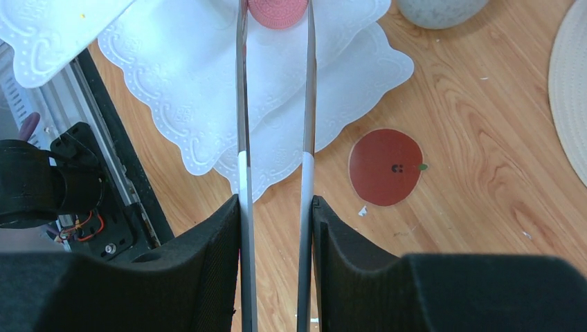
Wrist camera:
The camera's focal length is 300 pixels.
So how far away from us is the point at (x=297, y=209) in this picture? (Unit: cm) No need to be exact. Around 35 cm
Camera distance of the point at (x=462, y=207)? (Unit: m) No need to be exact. Around 0.31 m
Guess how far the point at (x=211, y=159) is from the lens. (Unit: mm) Around 232 mm
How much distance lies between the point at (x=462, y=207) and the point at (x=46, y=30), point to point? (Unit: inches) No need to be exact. Around 14 in
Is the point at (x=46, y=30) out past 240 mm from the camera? Nope
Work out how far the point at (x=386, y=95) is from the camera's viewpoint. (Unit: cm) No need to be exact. Around 34 cm
